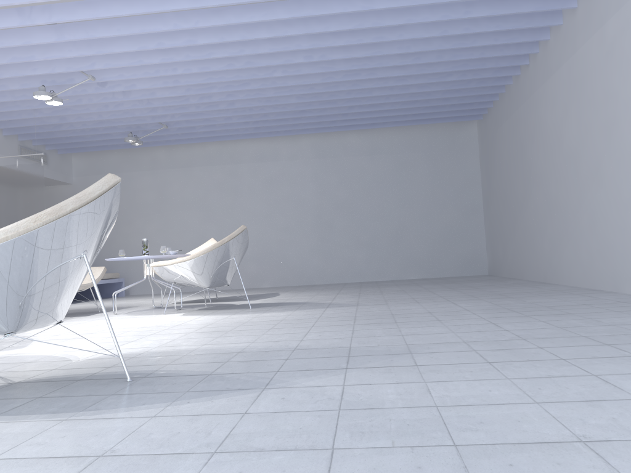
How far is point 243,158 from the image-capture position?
9.35 meters

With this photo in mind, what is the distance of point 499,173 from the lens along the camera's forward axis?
777 centimetres

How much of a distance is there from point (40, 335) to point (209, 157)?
6032mm

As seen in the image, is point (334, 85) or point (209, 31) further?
point (334, 85)

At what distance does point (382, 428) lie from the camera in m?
1.25

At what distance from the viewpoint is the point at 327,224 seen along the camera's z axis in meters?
9.18

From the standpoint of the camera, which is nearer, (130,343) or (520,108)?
(130,343)

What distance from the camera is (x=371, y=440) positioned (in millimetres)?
1171

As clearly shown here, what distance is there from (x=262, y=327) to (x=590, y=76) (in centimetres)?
345

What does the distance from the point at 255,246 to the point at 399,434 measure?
8.16 m

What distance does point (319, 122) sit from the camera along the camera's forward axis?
8.44 m

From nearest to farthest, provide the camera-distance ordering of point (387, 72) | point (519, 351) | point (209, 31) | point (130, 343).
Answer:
point (519, 351) → point (130, 343) → point (209, 31) → point (387, 72)

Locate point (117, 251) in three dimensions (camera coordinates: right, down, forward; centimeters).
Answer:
(-344, 26, 949)

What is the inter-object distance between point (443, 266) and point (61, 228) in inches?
306

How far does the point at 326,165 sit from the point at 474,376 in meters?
7.69

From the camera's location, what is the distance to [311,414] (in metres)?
1.40

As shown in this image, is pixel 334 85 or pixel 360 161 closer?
pixel 334 85

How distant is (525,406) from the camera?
1.36m

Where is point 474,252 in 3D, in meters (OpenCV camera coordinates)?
(2.60, 0.27, 8.94)

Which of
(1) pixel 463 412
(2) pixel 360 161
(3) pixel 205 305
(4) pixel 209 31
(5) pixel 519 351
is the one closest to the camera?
(1) pixel 463 412

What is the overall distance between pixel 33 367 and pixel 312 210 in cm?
700

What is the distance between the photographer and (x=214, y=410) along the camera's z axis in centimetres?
150

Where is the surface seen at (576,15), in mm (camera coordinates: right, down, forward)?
(2280, -1930, 4775)
